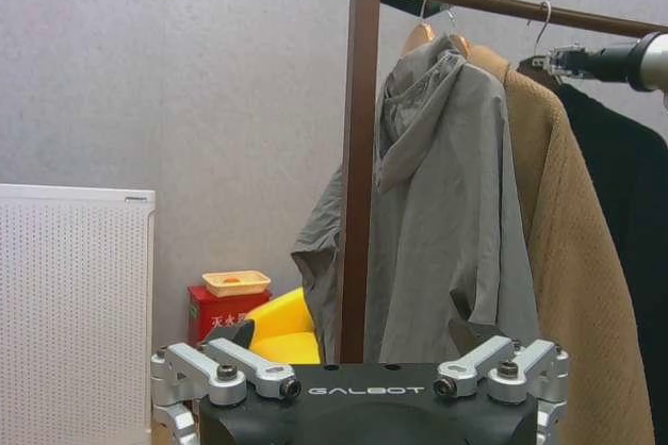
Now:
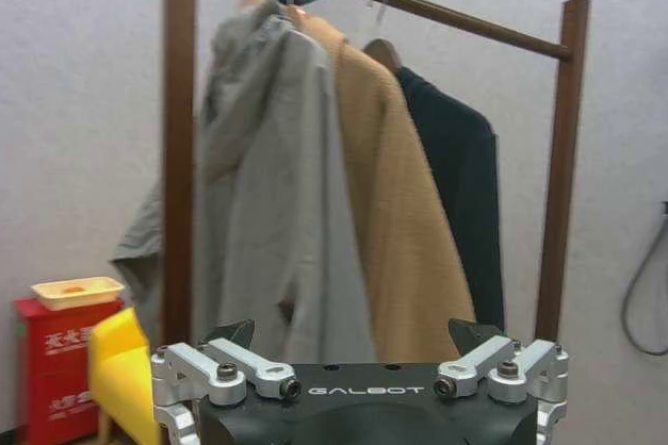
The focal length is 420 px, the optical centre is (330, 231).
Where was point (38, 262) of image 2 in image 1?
[206, 255]
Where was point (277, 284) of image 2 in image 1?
[447, 277]
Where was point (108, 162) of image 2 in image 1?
[260, 171]
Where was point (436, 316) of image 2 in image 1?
[596, 311]
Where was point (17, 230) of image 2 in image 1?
[192, 228]
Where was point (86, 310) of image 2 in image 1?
[242, 298]
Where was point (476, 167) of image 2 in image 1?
[639, 177]
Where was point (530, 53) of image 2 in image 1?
out of view
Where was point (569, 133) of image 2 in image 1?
out of view
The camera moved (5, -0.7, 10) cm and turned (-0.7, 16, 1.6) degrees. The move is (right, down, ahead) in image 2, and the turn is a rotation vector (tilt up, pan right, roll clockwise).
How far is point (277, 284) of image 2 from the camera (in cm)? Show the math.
In image 1: (447, 277)
Lens distortion: small
Corrected for the turn = (447, 277) rotated by (0.7, -16, -1.6) degrees = (328, 269)
Parallax in x = 328 − 277 = 51 px
Pixels from centre = 328 − 330 = -2 px
Depth = (focal length × move right − pixels from centre × move ahead) / parallax = (420 × 5 − (-2) × 10) / 51 = (2100 − (-20)) / 51 = 2120 / 51 = 41.6 cm
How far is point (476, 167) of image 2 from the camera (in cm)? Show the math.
In image 1: (639, 177)
Lens distortion: small
Corrected for the turn = (639, 177) rotated by (0.7, -16, -1.6) degrees = (485, 174)
Parallax in x = 485 − 476 = 9 px, too small to triangulate
Depth by eye ≈ 48.3 cm
